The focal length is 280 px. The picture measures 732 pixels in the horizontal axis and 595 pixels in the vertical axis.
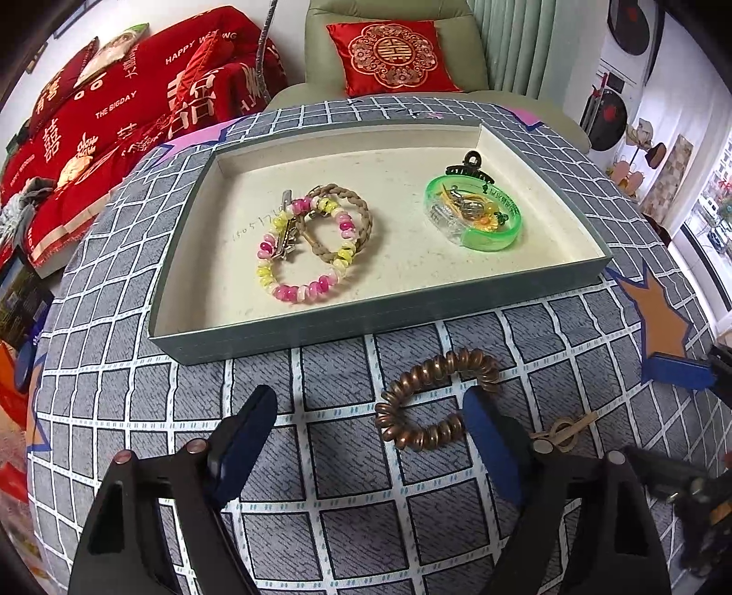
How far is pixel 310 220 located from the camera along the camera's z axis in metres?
0.192

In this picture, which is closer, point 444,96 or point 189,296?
point 189,296

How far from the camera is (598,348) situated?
0.458 ft

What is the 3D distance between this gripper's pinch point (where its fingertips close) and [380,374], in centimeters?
1.0

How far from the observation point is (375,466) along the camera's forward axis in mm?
114

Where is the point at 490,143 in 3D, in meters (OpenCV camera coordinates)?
(0.130, -0.182, 0.243)

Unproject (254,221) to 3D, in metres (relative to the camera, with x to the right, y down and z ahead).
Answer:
(-0.088, -0.070, 0.195)

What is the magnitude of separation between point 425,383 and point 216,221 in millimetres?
197

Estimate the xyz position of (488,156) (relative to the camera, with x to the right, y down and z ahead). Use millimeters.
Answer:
(130, -170, 253)

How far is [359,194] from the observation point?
0.210m

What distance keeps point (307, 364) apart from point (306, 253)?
2.91 inches

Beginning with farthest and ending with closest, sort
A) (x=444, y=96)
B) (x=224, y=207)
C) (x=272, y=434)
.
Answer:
(x=444, y=96) > (x=224, y=207) > (x=272, y=434)

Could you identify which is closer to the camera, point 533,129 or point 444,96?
point 533,129

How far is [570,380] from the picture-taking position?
0.131 metres

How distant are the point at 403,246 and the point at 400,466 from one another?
0.428ft

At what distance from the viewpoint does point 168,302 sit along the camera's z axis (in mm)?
130

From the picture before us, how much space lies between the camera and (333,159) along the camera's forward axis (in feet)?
0.799

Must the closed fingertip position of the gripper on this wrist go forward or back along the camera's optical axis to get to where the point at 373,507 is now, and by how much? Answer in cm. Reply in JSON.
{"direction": "back", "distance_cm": 2.7}

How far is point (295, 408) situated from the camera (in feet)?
0.417

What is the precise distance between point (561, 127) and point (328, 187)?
0.860m

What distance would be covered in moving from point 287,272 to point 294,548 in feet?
0.502

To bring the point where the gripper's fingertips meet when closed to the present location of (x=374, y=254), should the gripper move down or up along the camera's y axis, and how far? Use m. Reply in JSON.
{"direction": "up", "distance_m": 0.072}

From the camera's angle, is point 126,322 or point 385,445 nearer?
point 385,445

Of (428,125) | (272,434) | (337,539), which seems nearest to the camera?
(337,539)

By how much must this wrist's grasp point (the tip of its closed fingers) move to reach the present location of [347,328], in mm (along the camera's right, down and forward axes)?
(-11, -27, 6)

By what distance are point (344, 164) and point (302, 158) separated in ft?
0.153

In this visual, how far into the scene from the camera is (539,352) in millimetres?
140
